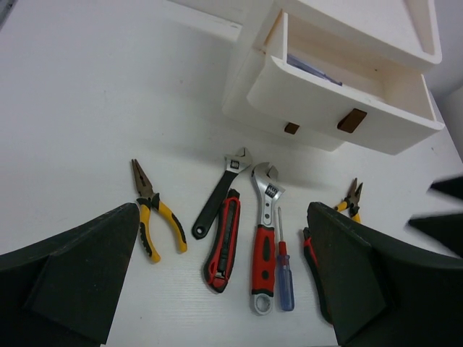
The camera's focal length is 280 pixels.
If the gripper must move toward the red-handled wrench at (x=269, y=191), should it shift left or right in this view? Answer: Right
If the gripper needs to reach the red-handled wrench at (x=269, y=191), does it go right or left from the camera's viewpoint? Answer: Right
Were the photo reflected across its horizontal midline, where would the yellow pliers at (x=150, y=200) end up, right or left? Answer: Left
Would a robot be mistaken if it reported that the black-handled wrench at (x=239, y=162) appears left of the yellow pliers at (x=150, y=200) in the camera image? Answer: Yes
